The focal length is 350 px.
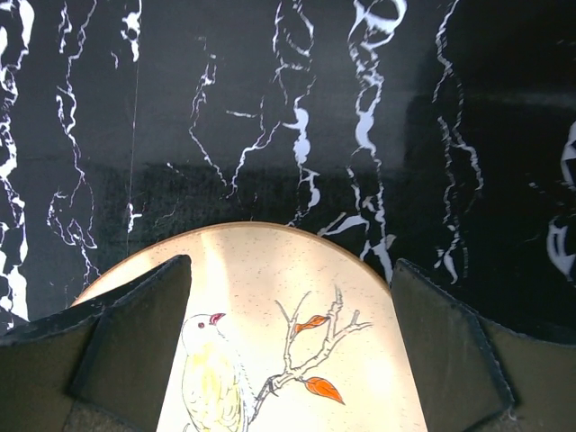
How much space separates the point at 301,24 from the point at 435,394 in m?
0.180

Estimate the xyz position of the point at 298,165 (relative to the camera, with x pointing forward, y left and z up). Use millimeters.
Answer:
(187, -4, 29)

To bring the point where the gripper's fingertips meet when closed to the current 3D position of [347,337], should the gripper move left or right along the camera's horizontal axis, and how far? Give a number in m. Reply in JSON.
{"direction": "right", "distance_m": 0.029}

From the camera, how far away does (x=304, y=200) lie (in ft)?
0.614

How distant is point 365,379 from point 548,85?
174 millimetres

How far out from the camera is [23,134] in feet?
0.657

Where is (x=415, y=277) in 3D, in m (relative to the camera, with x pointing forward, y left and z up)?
(0.119, -0.042, -0.020)

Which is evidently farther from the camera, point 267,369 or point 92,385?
point 267,369

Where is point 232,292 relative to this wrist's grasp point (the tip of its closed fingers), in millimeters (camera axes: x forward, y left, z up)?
(29, 28, -17)

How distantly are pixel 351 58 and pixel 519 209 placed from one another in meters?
0.116

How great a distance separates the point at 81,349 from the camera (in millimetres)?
74

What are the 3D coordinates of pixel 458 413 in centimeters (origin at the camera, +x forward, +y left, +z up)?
(8.9, -4.2, -4.9)

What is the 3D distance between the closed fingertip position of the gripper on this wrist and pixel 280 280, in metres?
0.027

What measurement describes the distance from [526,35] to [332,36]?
98 mm

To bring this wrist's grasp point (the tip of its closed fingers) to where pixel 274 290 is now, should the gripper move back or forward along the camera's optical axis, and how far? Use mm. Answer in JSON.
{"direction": "forward", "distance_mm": 26}

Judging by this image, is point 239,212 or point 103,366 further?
point 239,212

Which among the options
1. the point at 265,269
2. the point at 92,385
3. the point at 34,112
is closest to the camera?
the point at 92,385

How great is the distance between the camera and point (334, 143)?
185mm

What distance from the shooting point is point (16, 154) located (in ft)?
0.659

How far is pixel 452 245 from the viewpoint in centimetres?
18.1

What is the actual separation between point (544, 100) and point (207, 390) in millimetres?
228

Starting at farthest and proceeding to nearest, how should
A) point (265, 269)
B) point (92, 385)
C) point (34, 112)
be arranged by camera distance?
point (34, 112), point (265, 269), point (92, 385)

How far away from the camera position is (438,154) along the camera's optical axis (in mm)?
181

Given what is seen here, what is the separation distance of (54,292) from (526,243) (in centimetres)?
25.8

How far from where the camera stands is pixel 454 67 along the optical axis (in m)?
0.179

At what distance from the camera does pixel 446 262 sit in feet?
0.595
